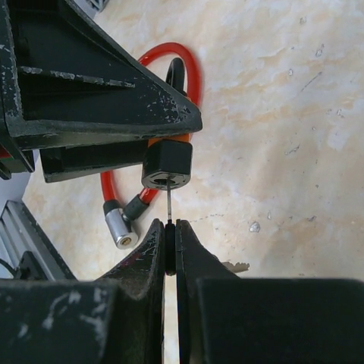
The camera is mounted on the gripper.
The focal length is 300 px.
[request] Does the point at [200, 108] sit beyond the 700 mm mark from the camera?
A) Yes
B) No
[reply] B
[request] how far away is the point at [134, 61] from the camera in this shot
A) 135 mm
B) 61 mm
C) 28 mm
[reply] A
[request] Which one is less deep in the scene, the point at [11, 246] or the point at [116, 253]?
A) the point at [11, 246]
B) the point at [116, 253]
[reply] B
